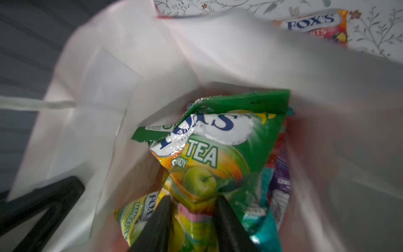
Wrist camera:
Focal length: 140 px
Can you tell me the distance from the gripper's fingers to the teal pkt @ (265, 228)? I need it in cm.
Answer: 4.5 cm.
